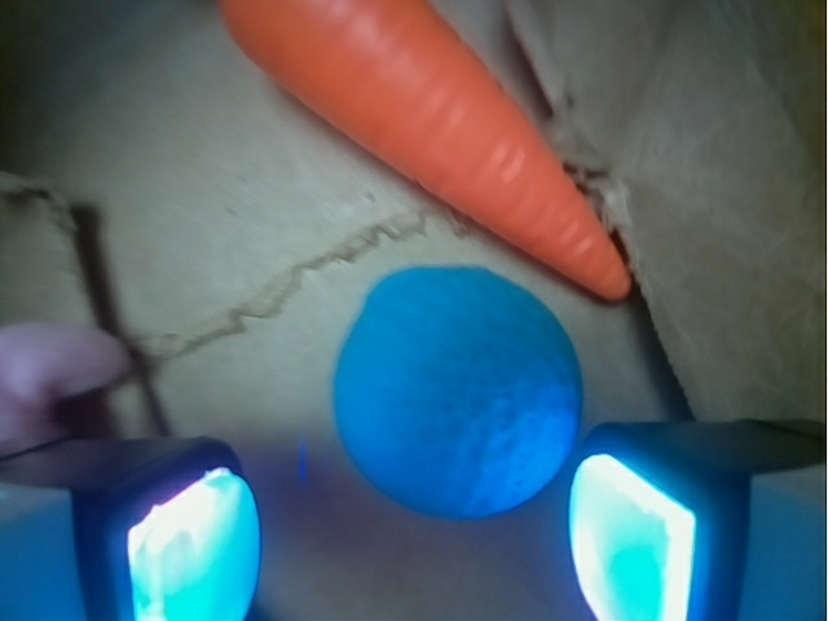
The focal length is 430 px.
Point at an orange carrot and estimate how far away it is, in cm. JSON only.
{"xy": [381, 67], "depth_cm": 6.9}
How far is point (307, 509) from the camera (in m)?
0.09
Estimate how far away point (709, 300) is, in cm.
8.4
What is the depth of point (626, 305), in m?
0.09
